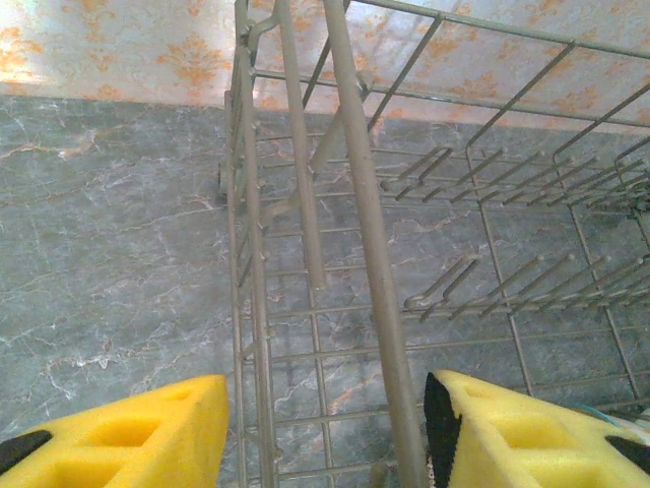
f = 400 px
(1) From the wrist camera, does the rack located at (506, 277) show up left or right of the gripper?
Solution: right
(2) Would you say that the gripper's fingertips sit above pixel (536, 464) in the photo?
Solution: yes
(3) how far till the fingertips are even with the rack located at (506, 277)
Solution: 27.0 centimeters
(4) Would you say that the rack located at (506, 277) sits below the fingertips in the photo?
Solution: no
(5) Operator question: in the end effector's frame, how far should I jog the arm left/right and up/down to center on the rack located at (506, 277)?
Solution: right 17.7 centimeters, then down 12.5 centimeters
